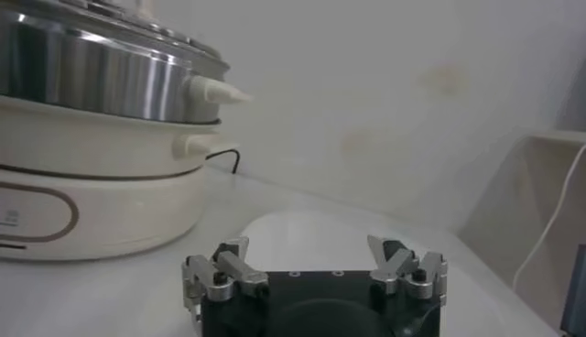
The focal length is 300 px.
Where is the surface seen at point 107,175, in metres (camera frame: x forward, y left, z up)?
(0.270, 0.169, -0.003)

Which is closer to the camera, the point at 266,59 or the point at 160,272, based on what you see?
the point at 160,272

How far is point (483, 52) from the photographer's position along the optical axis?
610mm

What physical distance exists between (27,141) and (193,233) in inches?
8.35

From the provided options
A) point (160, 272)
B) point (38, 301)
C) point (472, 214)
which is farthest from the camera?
point (472, 214)

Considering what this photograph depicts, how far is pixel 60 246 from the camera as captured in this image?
0.269 meters

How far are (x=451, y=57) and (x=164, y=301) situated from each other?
66.0 cm

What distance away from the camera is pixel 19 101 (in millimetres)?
222

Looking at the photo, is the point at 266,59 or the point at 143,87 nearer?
the point at 143,87

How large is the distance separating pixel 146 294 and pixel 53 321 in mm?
68

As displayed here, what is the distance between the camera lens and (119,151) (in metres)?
0.268

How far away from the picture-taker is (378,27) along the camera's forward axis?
0.623 metres

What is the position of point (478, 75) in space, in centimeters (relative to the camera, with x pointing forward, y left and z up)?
(62.0, -37.4, 19.8)

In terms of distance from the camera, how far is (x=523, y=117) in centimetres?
62.6

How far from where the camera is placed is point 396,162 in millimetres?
675

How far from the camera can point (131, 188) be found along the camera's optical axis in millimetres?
287

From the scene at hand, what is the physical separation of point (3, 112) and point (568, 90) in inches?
33.98
